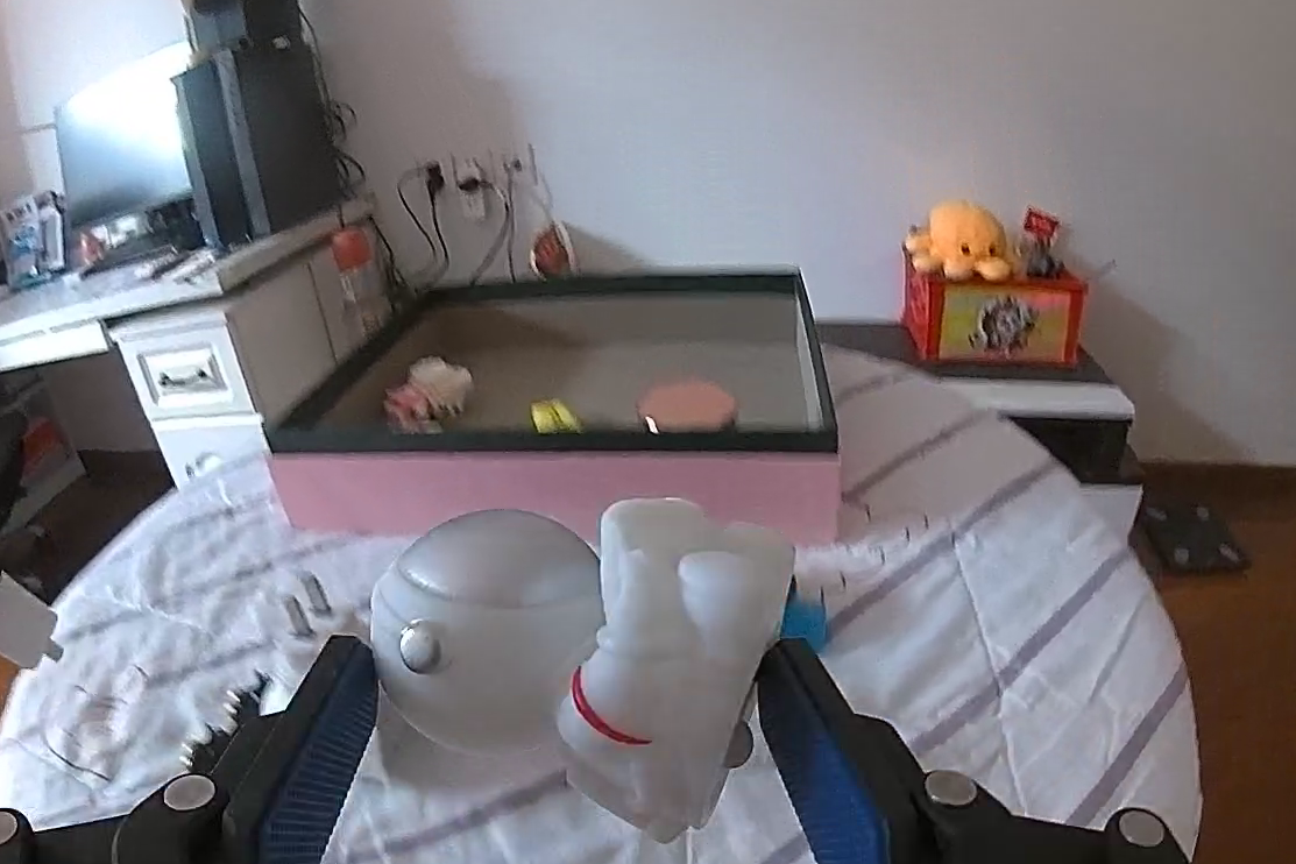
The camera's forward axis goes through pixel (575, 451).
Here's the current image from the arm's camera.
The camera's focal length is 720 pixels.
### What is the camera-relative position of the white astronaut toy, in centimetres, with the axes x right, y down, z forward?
(0.3, 2.7, 10.6)

